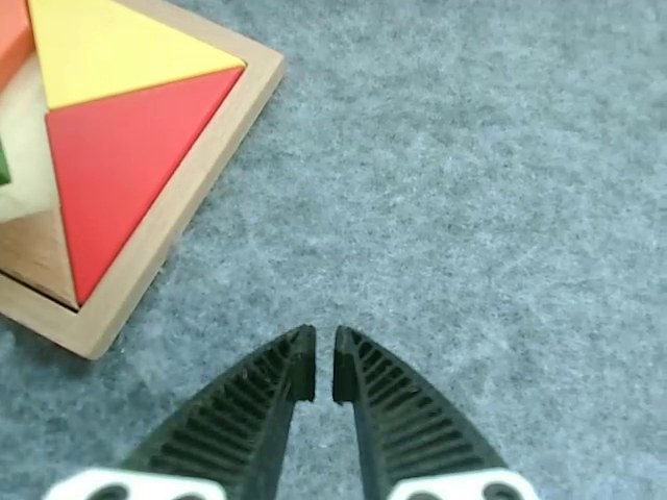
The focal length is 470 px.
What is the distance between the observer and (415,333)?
0.152 m

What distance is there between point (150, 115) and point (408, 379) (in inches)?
4.82

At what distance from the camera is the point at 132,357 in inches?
5.70

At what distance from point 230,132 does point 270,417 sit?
103 millimetres

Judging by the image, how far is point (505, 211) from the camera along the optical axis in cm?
16.7

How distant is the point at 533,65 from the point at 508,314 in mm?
102

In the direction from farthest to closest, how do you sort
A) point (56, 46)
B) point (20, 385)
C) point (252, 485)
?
point (56, 46) → point (20, 385) → point (252, 485)

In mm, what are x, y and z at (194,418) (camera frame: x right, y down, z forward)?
(-29, 32, 89)

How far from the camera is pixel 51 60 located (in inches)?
6.43

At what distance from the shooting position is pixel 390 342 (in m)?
0.151

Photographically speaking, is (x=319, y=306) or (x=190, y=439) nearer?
(x=190, y=439)

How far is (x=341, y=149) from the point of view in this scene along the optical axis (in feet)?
0.561

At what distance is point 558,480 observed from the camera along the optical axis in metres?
0.141

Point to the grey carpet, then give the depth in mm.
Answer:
(469,156), 173 mm

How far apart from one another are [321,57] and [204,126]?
5.5cm

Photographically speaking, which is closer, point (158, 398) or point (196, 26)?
point (158, 398)

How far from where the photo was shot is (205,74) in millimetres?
166

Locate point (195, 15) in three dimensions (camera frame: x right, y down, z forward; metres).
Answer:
(-0.056, -0.087, 0.174)
